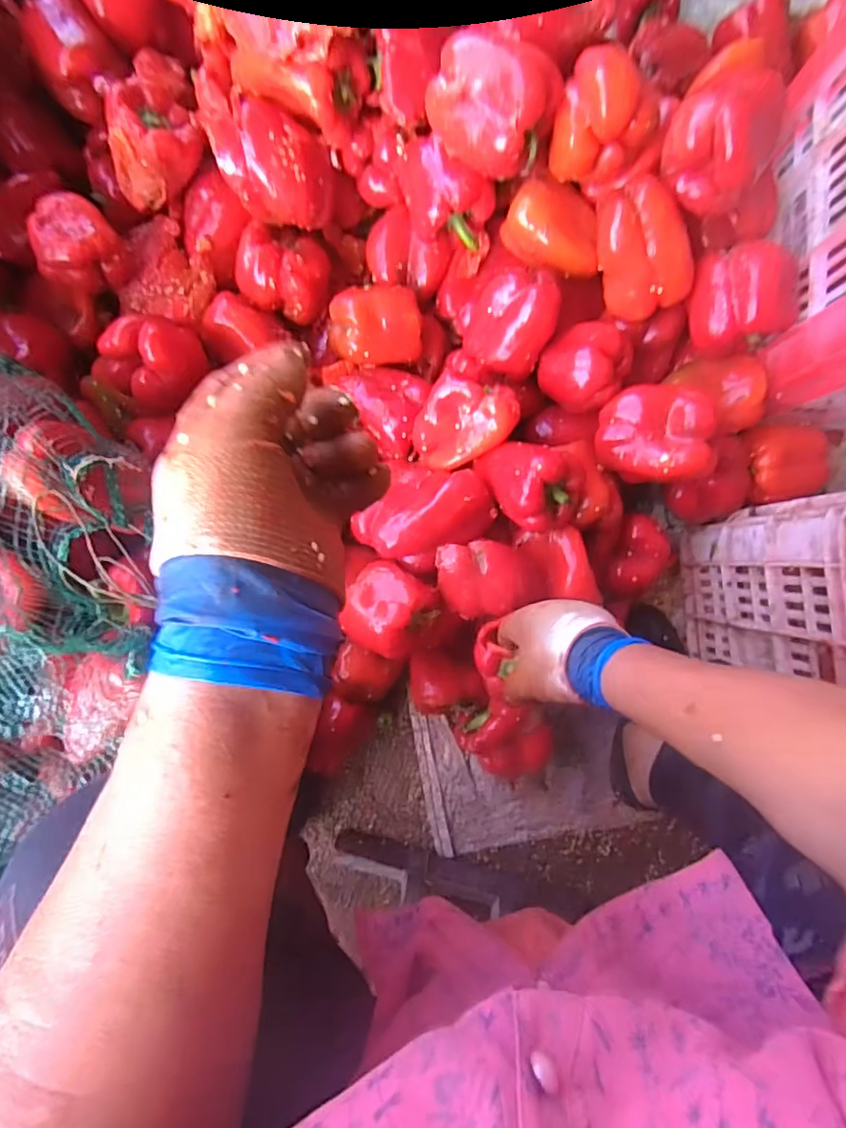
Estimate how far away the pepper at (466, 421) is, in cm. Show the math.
Opposite edges: (415, 421), (519, 421)
Physical size ~ 10.8 cm
Apparent size = 519 - 415 = 104 px
Focal length ~ 560 px
Depth = focal length * physical size / apparent size = 560 * 10.8 / 104 = 58.2 cm
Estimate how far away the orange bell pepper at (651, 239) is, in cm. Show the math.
Opposite edges: (630, 178), (652, 316)
Physical size ~ 14.0 cm
Apparent size = sqrt((652 - 630)**2 + (316 - 178)**2) = 140 px
Depth = focal length * physical size / apparent size = 560 * 14.0 / 140 = 56.0 cm
